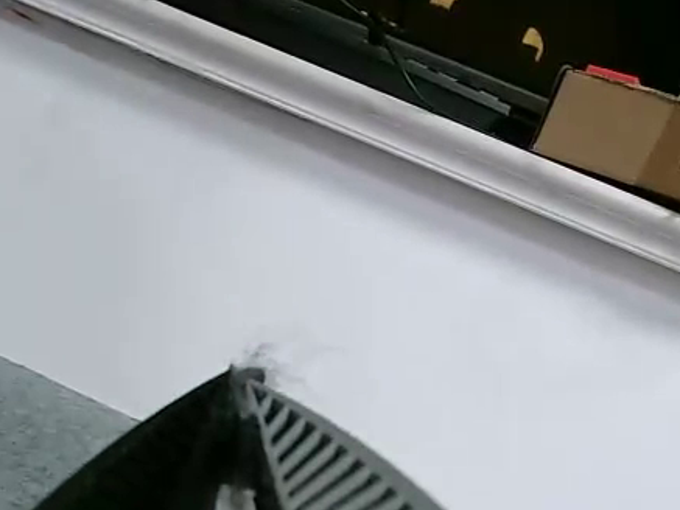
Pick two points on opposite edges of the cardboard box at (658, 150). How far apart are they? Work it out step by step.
Physical size: about 5.5 cm
Edges: (647, 188), (675, 97)
Apparent size = sqrt((675 - 647)^2 + (188 - 97)^2) = 95 px
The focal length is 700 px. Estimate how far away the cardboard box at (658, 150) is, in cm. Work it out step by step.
Distance = focal length * physical size / apparent size = 700 * 5.5 / 95 = 40.5 cm
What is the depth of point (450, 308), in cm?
45.0
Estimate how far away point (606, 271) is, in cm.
43.4
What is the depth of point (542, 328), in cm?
44.5
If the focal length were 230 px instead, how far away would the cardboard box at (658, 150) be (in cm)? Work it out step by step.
Distance = focal length * physical size / apparent size = 230 * 5.5 / 95 = 13.3 cm
